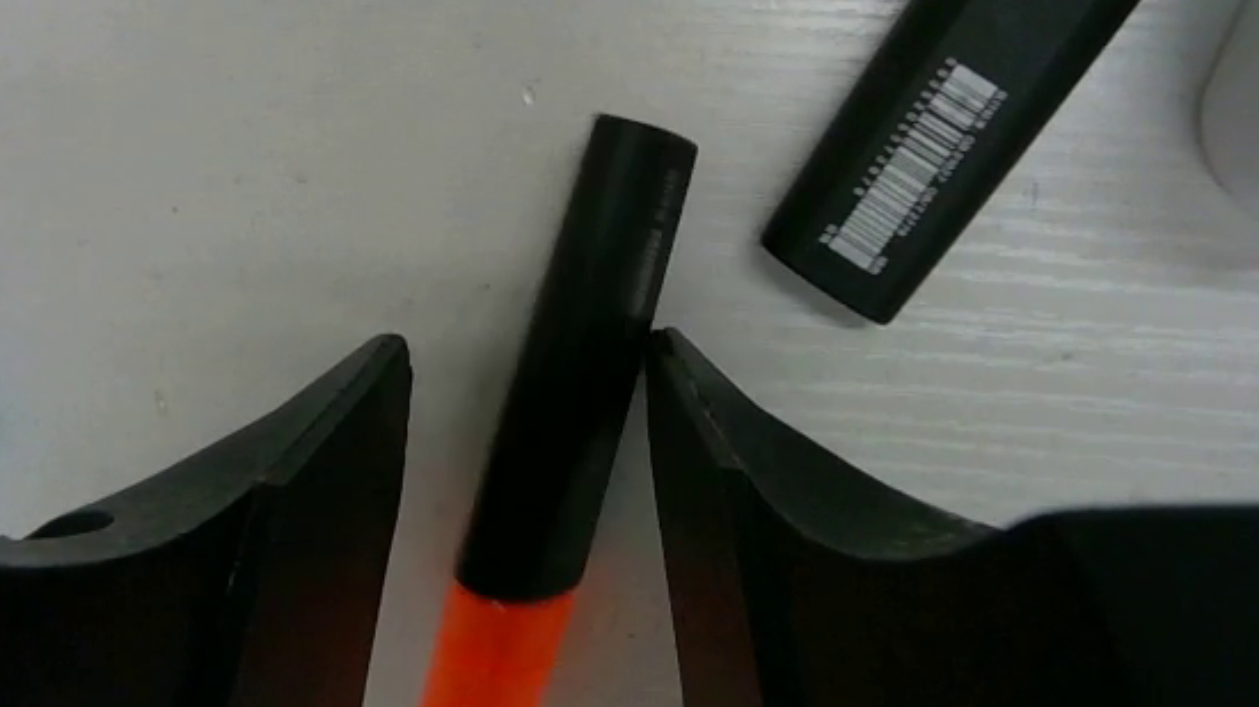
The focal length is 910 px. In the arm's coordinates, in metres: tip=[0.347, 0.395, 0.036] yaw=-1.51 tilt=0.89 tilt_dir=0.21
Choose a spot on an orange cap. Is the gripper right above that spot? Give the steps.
Orange cap: pixel (495, 657)
Spot straight below the gripper: (526, 352)
Error right in the image ≈ -0.004 m
Error up in the image ≈ -0.047 m
Image right, in the arm's axes = (cos(yaw), sin(yaw)) = (cos(-1.51), sin(-1.51)) = (0.061, -0.998)
Image up, in the arm's axes = (-sin(yaw), cos(yaw)) = (0.998, 0.061)
Move = error right × image right + error up × image up = -0.004 × (0.061, -0.998) + (-0.047) × (0.998, 0.061) = (-0.047, 0.001) m
Goal = tip + move = (0.347, 0.395) + (-0.047, 0.001) = (0.300, 0.396) m
Distance to move = √((-0.047)² + 0.001²) = 0.047 m
Lined up (within 0.02 m)? 0.047 ≥ 0.02, so no
